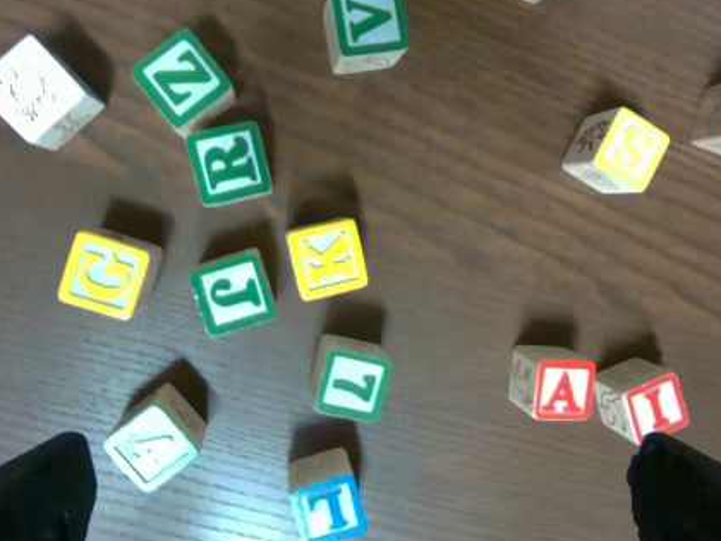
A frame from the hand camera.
- Which side of the block near (31, 88) do I nudge, right or left, so it ends up closer to the middle of the image?
= left
- If something is placed just left of the blue-edged cube near (328, 510) in the picture, is it on the side of the blue-edged cube near (328, 510) that faces the block near (31, 88)?
= yes
- If a robot misplaced the blue-edged cube near (328, 510) onto the small cube near (153, 443)'s location, which direction in the image fixes it, right or left?
= right
- If I add a logo on one half, which half makes it overlap the small cube near (153, 443), left or right?
= left
